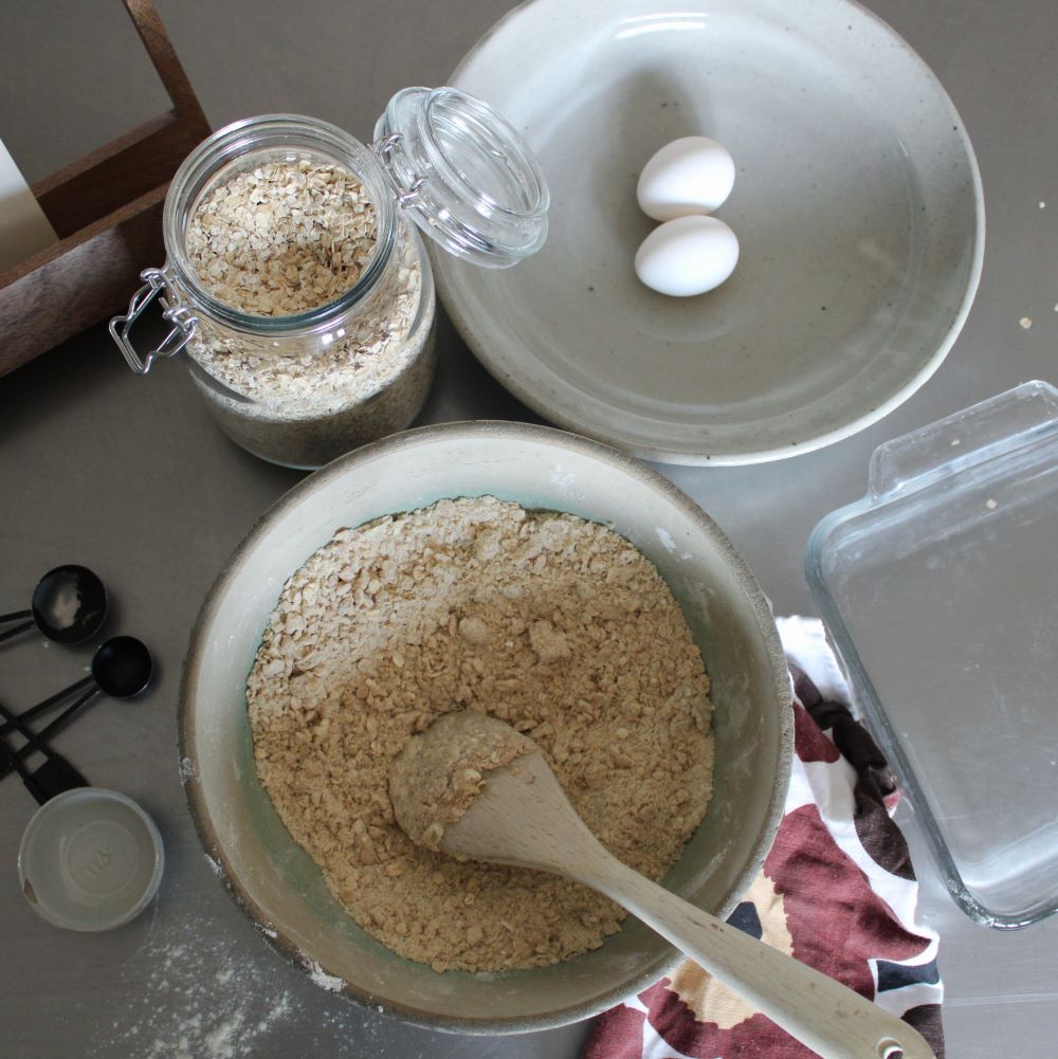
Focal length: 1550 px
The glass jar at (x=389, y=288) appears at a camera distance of 71.7 cm.
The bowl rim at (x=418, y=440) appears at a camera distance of 71.0 cm.
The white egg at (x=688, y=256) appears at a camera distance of 80.4 cm.
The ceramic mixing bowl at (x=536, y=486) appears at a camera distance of 75.0 cm.
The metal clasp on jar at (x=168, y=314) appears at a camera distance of 68.5 cm.
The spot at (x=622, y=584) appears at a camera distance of 76.3 cm.
